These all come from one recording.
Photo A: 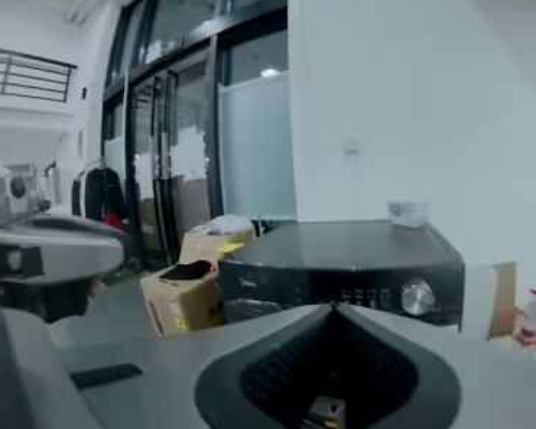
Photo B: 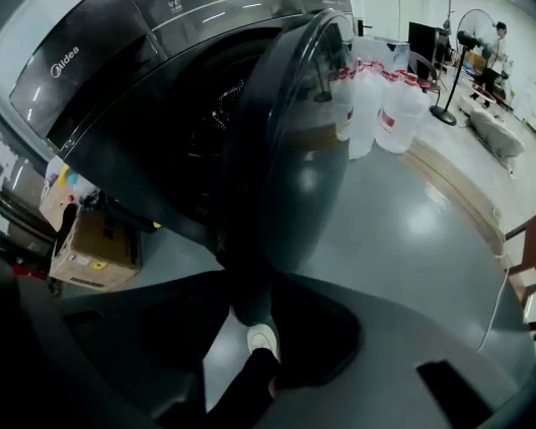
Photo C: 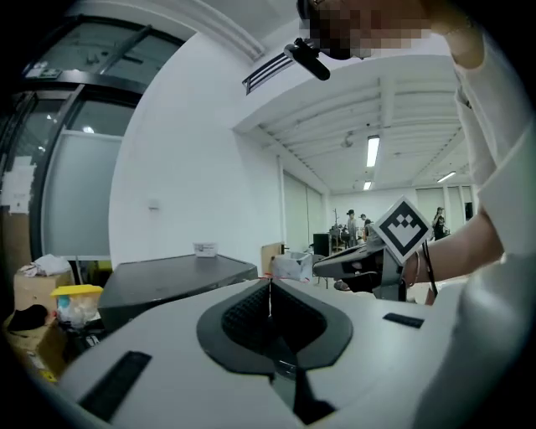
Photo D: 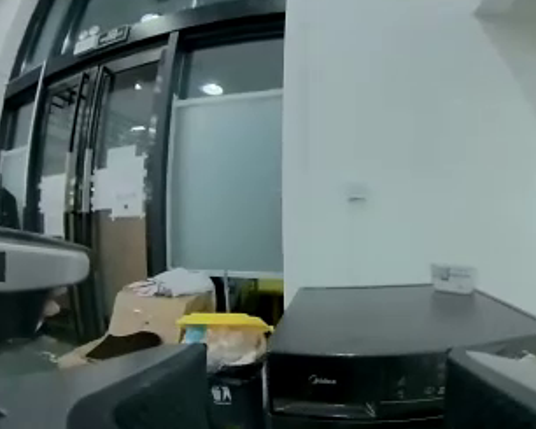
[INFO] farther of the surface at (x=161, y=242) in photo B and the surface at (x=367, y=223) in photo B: The surface at (x=161, y=242) in photo B.
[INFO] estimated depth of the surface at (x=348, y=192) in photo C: 487.8cm.
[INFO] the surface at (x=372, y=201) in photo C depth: 432.6cm.
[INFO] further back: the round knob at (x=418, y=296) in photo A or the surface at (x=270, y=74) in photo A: The surface at (x=270, y=74) in photo A.
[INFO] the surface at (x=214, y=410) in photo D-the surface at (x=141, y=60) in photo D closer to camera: The surface at (x=214, y=410) in photo D.
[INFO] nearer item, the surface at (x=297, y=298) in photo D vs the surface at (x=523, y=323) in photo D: The surface at (x=523, y=323) in photo D.
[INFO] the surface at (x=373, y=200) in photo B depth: 73.2cm.
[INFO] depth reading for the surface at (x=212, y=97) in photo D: 191.3cm.
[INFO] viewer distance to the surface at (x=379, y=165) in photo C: 319.3cm.
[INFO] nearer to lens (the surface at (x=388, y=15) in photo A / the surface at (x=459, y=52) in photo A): The surface at (x=459, y=52) in photo A.
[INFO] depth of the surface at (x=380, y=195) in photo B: 73.8cm.
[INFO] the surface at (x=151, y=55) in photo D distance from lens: 202.7cm.
